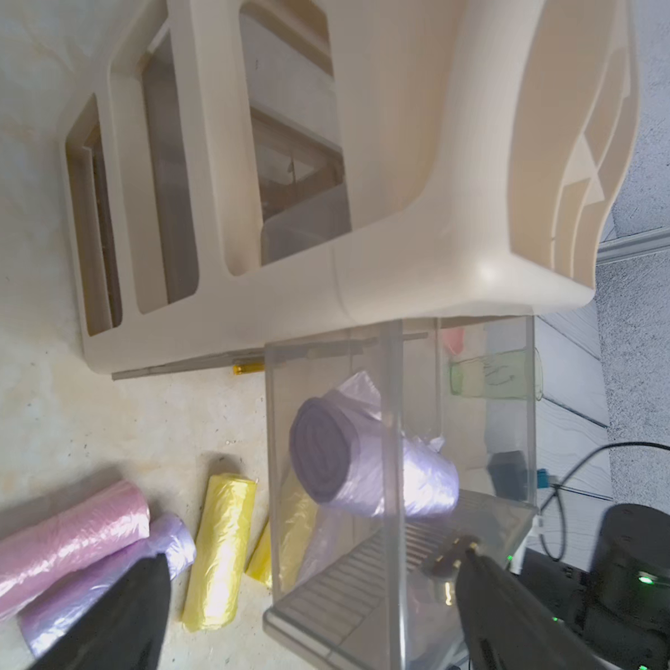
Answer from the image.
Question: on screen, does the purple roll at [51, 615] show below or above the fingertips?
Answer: Below.

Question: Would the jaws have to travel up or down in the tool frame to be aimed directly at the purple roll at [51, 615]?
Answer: Down.

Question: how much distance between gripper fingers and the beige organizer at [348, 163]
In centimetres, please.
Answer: Roughly 10.3 cm.

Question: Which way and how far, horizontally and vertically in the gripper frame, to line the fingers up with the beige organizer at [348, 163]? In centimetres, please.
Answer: Right: 1.3 cm, up: 8.5 cm.

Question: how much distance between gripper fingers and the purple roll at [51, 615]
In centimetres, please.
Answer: Roughly 19.3 cm.

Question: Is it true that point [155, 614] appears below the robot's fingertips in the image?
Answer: Yes.

